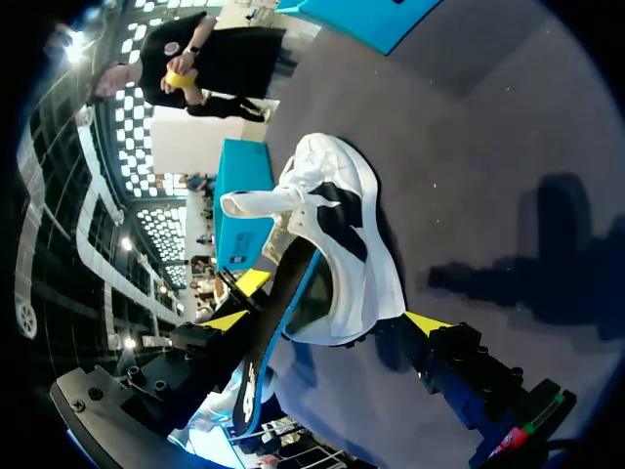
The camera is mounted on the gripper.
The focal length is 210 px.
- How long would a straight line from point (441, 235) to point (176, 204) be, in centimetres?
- About 738.7 cm
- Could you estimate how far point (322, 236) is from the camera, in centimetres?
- About 19.1 cm
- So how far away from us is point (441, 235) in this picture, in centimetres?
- About 17.5 cm
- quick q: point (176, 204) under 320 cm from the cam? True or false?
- False
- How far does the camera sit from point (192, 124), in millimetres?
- About 3858 mm
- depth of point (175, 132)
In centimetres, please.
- About 374.1 cm
